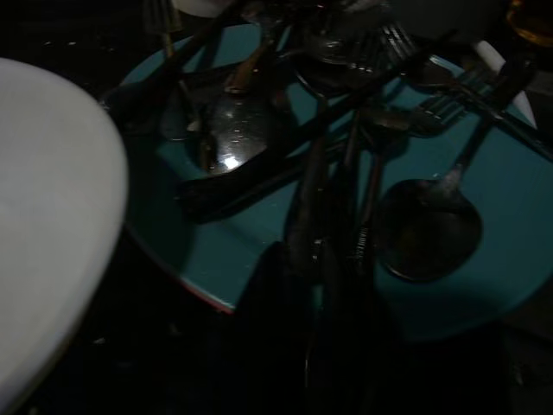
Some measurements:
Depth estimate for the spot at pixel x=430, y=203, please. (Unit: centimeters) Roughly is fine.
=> 16 centimeters
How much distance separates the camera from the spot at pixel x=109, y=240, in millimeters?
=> 90 millimeters
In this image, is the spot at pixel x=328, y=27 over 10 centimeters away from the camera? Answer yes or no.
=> yes
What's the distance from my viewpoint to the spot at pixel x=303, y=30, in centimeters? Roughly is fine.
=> 22 centimeters
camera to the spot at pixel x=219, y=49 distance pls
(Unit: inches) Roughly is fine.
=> 8 inches
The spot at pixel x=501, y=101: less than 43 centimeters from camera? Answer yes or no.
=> yes
